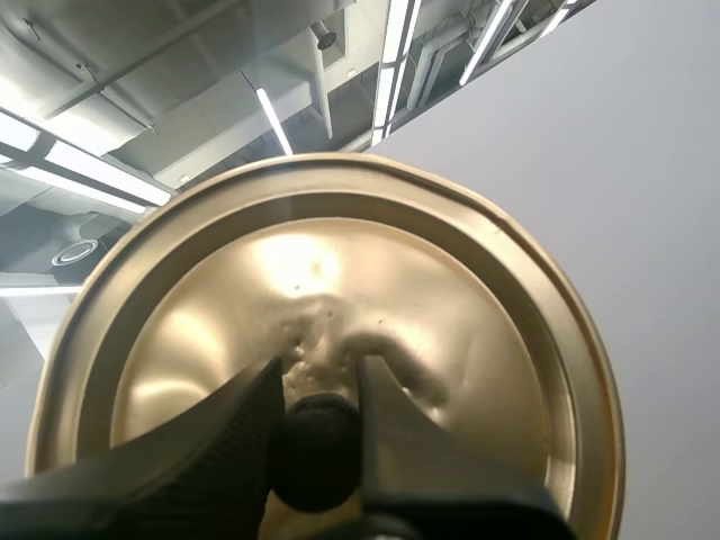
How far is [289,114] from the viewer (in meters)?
3.132

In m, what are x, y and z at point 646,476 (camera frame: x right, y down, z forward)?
(0.249, 0.186, 0.387)

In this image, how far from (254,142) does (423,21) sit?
1491 millimetres

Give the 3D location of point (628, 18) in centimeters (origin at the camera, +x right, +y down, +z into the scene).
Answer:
(27.8, -26.7, 46.1)

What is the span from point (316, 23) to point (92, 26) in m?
1.158

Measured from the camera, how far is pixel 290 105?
3.041m

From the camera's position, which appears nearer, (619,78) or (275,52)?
(619,78)

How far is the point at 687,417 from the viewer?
1.279ft

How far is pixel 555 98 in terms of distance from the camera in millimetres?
454

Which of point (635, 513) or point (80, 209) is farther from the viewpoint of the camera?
point (80, 209)

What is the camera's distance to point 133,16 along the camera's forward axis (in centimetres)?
183.3

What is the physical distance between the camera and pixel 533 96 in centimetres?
45.8

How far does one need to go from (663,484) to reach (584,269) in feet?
0.664

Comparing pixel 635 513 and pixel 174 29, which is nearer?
pixel 635 513

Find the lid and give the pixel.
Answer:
(339, 258)

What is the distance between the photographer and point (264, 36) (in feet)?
7.510

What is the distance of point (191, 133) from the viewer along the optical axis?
279.6cm

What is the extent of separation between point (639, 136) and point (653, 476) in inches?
12.75
